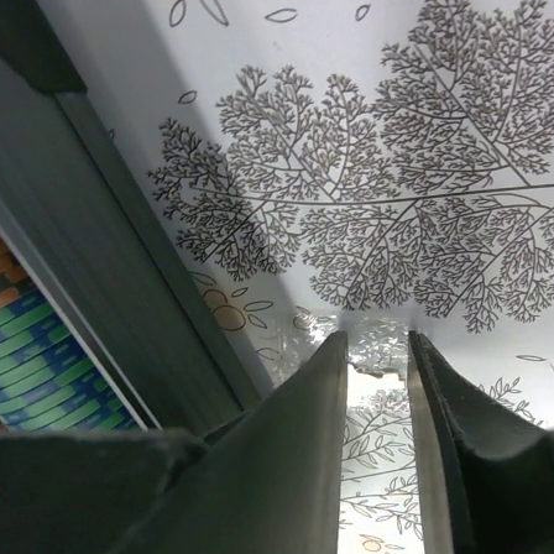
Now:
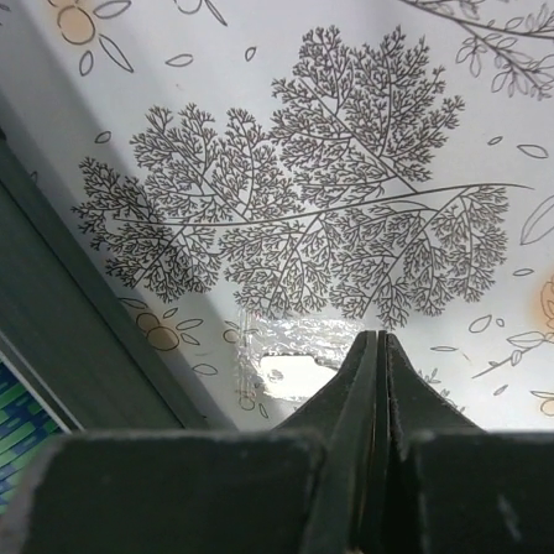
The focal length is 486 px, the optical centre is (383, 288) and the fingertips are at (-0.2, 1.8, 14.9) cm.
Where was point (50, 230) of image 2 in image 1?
[126, 196]
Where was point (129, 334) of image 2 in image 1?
[197, 311]
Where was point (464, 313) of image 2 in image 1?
out of view
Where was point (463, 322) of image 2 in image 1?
out of view
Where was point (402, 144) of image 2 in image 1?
[522, 129]
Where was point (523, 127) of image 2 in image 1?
out of view
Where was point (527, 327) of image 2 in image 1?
out of view
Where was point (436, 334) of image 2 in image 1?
[525, 342]
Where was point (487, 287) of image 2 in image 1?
out of view
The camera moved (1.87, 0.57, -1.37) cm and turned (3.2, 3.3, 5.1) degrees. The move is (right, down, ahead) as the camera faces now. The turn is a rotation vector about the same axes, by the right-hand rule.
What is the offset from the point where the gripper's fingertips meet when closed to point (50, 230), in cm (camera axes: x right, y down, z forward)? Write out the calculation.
In image 1: (126, 196)
Lens distortion: too large to triangulate
Estimated depth ≈ 13.2 cm
Right of the camera ≈ -9.2 cm
Down from the camera ≈ -1.6 cm
From the fingertips = (right, down, depth) − fingertips = (-9.2, -1.6, 13.2) − (-0.2, 1.8, 14.9) = (-9.0, -3.4, -1.7) cm
Between the fingers? no
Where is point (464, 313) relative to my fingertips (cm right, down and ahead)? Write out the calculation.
In image 1: out of view, so can't triangulate
Estimated depth ≈ 15.9 cm
Right of the camera = (x − centre x) × depth / focal length = (464 − 383) × 15.9 / 486 = 2.7 cm
Down from the camera = (y − centre y) × depth / focal length = (313 − 288) × 15.9 / 486 = 0.8 cm
From the fingertips = (right, down, depth) − fingertips = (2.7, 0.8, 15.9) − (-0.2, 1.8, 14.9) = (2.9, -1.0, 1.0) cm
Between the fingers? maybe
